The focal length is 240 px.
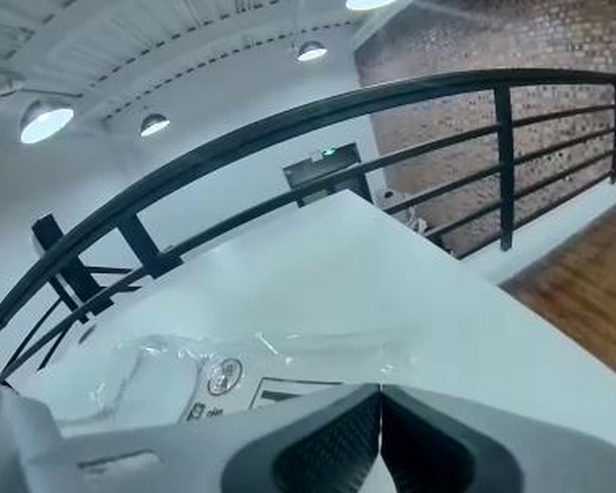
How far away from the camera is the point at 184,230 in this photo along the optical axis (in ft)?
17.100

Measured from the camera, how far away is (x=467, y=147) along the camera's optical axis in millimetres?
2908

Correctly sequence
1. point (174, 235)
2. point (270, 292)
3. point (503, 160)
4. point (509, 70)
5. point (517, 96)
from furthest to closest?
point (174, 235)
point (517, 96)
point (503, 160)
point (509, 70)
point (270, 292)

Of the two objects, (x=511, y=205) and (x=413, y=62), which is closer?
(x=511, y=205)

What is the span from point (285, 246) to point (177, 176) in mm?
475

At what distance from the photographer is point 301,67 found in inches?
191.77

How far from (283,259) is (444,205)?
4.621m

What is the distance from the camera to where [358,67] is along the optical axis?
16.953 feet

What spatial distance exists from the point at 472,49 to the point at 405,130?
240.7cm

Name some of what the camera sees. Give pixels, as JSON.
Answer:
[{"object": "bag", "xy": [212, 365]}]

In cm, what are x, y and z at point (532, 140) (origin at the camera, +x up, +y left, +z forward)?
(121.2, -228.1, 178.4)

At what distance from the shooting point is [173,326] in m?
0.352

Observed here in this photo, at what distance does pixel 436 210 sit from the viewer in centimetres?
446.9

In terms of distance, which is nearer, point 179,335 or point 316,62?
point 179,335

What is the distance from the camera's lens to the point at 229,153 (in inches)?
27.23

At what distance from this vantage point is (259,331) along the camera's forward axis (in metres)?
0.268

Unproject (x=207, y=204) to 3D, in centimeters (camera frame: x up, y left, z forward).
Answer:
(86.7, 210.5, 519.9)

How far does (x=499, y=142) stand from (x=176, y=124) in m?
5.728
